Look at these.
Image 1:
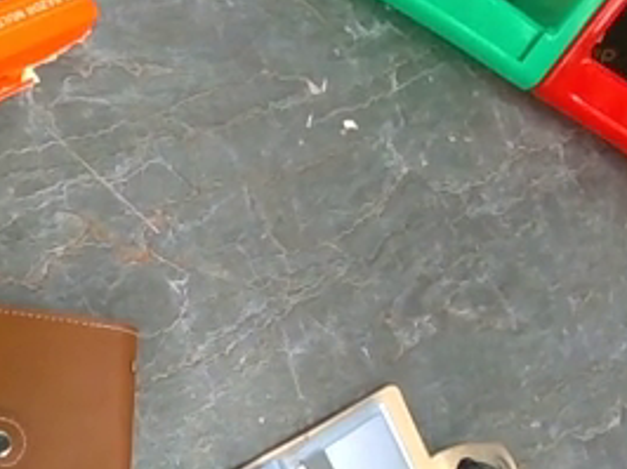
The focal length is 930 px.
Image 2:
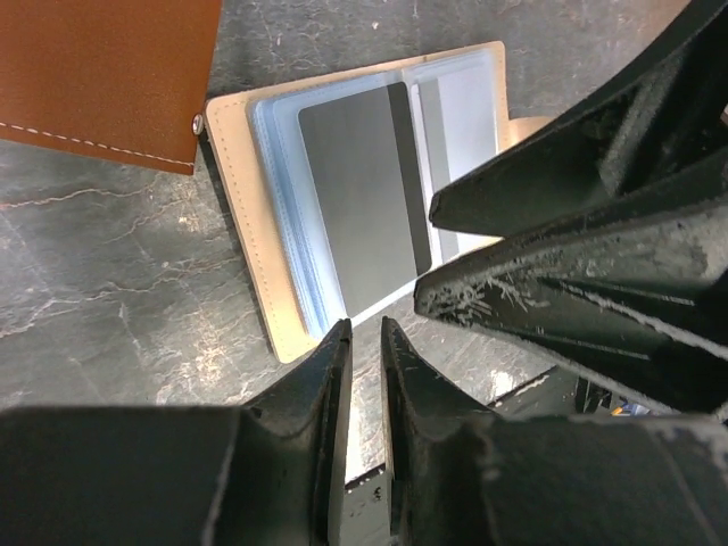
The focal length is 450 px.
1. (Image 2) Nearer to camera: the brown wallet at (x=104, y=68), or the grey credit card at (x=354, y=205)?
the brown wallet
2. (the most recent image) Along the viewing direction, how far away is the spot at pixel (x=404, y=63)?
0.187 m
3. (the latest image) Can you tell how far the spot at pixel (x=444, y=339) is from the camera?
0.255 m
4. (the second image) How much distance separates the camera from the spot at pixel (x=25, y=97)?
0.105 m
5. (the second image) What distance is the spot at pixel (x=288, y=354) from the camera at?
0.186 m
